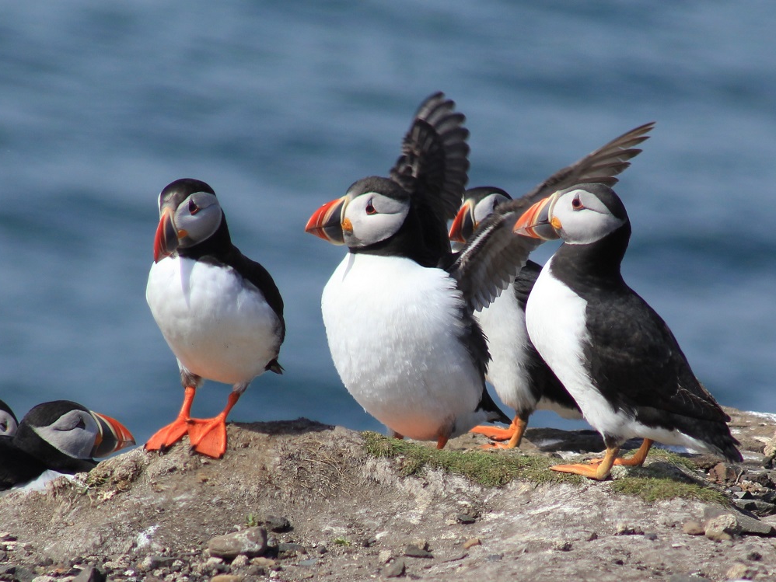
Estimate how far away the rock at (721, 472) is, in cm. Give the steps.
Endpoints: (708, 473), (737, 473)
Real size ≈ 17.2 cm
Size in the image = 737 − 708 = 29 px
Focal length ≈ 2250 px
Depth = focal length × real size / size in the image = 2250 × 17.2 / 29 = 1334.5 cm
